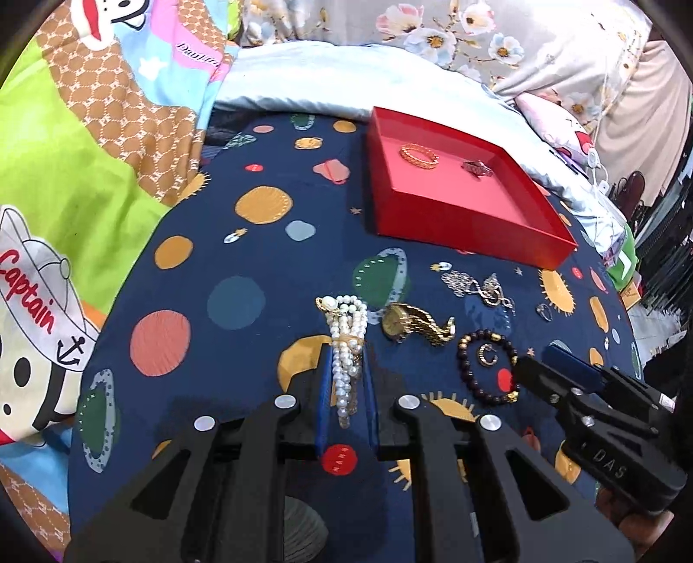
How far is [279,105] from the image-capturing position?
0.345 m

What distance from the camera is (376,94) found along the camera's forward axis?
0.420 metres

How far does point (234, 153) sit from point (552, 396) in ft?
1.244

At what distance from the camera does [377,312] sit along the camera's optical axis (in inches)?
7.44

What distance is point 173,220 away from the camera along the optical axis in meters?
0.204

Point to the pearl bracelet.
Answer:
(345,347)

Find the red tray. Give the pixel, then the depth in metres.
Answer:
(468, 234), 0.224 metres

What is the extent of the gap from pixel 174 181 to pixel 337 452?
0.326m

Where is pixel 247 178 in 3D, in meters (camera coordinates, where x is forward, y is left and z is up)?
(0.255, 0.105, 0.109)

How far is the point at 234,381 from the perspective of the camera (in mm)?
141

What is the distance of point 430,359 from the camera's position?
0.571 ft

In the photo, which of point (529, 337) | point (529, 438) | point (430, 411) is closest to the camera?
point (430, 411)

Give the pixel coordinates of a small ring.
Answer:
[545,311]

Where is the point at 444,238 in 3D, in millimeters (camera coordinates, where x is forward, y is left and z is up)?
(231, -89, 39)

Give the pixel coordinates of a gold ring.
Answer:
[419, 155]

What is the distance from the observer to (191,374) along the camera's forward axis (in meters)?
0.136

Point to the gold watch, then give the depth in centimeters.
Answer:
(416, 325), 18.0 centimeters

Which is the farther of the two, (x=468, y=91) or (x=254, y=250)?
(x=468, y=91)

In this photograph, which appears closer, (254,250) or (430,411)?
(430,411)

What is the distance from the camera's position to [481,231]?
219 millimetres

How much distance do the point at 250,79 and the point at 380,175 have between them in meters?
0.373

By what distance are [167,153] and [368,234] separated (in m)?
0.282
